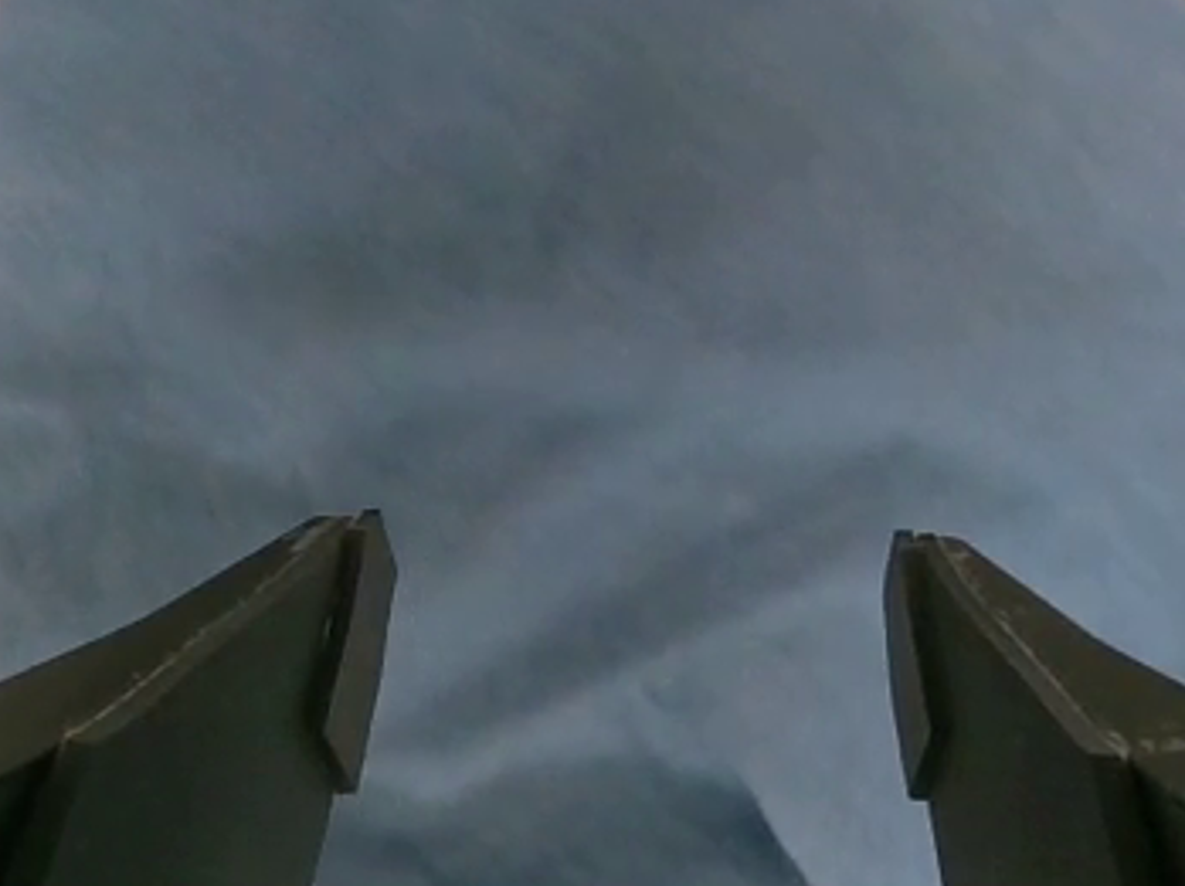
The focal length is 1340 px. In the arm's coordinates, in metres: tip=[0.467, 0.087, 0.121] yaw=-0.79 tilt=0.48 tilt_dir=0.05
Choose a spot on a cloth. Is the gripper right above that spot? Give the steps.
Cloth: at (595, 164)
Where the gripper would land: (458, 215)
Gap right in the picture ≈ 0.025 m
Gap up in the picture ≈ 0.007 m
Picture right, in the arm's axes = (cos(yaw), sin(yaw)) = (cos(-0.79), sin(-0.79)) = (0.704, -0.710)
Picture up, in the arm's axes = (-sin(yaw), cos(yaw)) = (0.710, 0.704)
Move = gap right × picture right + gap up × picture up = 0.025 × (0.704, -0.710) + 0.007 × (0.710, 0.704) = (0.023, -0.013) m
Target = tip + move = (0.467, 0.087) + (0.023, -0.013) = (0.490, 0.074) m
Distance to move = √(0.023² + (-0.013)²) = 0.026 m
Lined up (within 0.02 m)? 0.026 ≥ 0.02, so no
